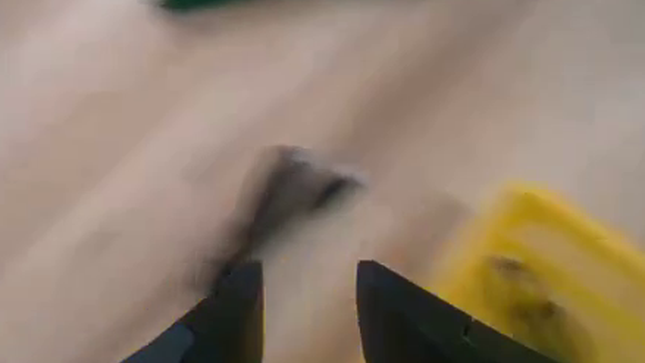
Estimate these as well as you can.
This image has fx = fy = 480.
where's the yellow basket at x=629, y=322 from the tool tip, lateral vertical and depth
11.7 cm right / 4.1 cm down / 4.6 cm forward
